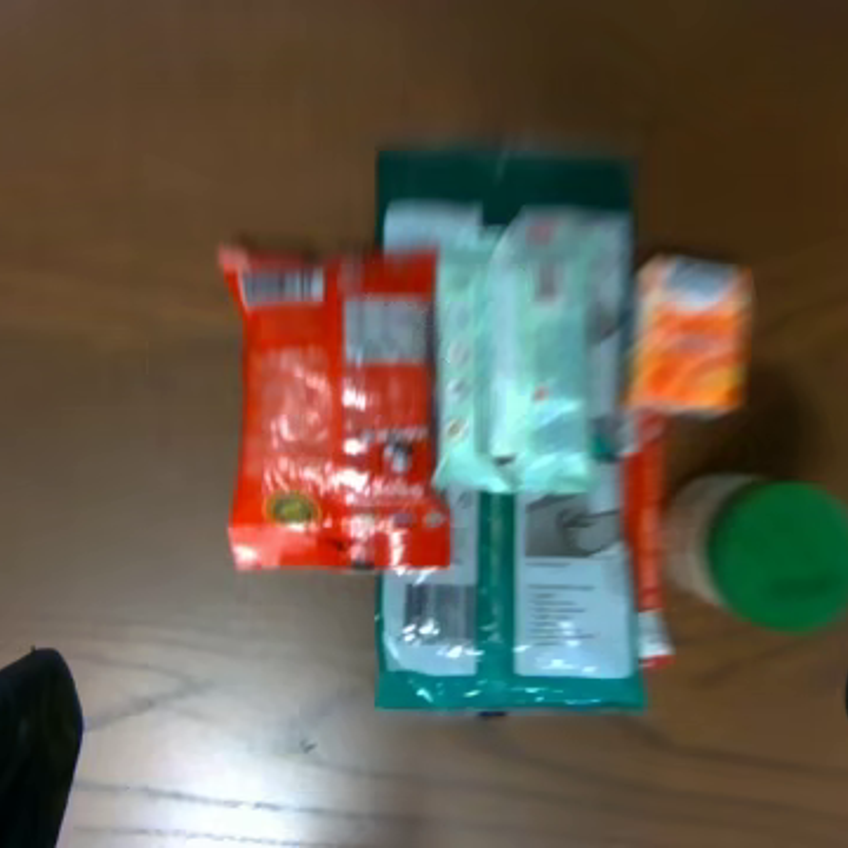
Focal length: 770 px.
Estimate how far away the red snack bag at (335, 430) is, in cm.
39.5
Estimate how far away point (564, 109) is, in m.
0.43
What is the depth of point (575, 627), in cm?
39.0
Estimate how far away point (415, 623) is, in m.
0.40
